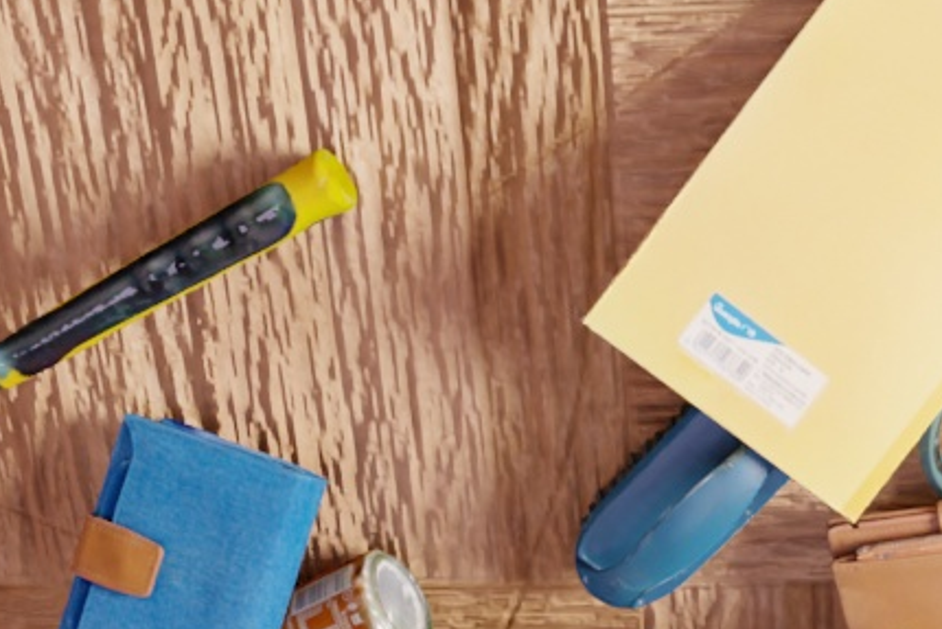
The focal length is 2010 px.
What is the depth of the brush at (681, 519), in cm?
88.9
